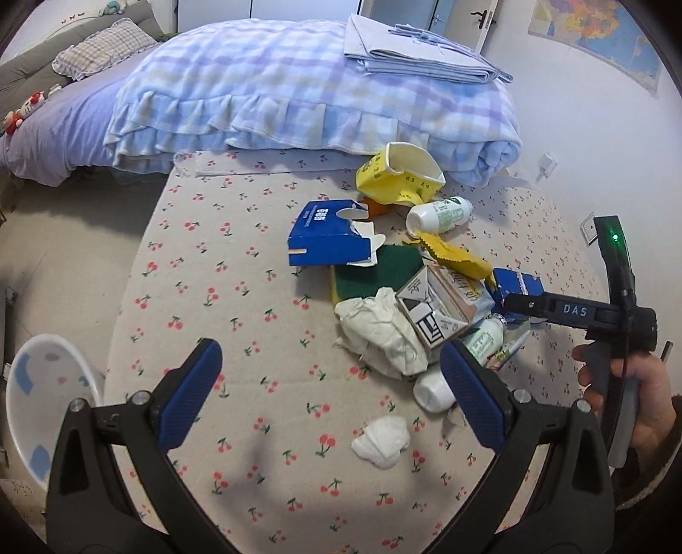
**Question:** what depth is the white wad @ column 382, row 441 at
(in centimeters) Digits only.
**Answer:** 15

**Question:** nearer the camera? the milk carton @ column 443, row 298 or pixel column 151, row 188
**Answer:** milk carton @ column 443, row 298

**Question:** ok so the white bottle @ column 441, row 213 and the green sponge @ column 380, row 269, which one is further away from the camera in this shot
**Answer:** white bottle

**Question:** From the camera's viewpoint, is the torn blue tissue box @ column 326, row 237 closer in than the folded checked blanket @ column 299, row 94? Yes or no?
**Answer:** Yes

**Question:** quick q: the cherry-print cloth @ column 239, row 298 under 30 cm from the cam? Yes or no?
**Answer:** Yes

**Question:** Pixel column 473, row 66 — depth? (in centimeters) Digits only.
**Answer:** 24

